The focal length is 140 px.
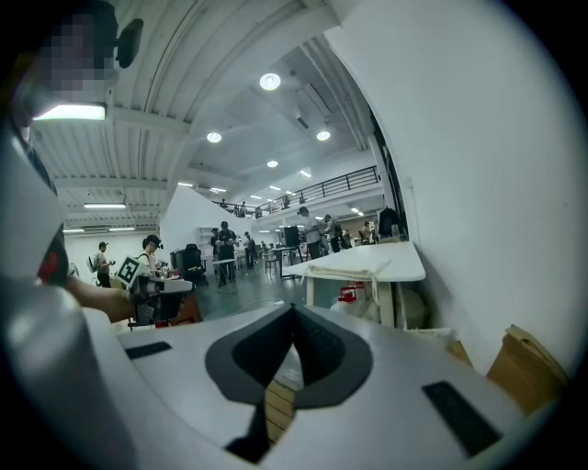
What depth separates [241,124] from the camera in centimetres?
471.0

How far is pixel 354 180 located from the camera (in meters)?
6.421

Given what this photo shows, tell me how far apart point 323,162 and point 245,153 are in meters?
4.266

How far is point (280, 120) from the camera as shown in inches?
192.28

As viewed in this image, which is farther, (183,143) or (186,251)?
(186,251)

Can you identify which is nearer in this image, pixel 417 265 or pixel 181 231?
pixel 417 265

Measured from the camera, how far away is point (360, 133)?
200.91 inches

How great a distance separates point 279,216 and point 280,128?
4.767m

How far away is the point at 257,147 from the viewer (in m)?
6.134

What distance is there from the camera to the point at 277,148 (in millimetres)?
6397

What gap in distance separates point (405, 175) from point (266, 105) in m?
5.625

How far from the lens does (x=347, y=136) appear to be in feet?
19.067

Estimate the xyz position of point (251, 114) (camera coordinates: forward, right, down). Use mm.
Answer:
(4360, -1702, -4632)

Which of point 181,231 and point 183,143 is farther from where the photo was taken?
point 181,231

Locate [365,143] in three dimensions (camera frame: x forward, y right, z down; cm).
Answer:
(567.0, 345.7, -430.1)

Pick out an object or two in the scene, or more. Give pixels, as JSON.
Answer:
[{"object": "bag", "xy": [348, 269]}]

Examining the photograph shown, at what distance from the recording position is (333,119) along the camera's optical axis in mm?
4949

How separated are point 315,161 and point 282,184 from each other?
254.6 cm
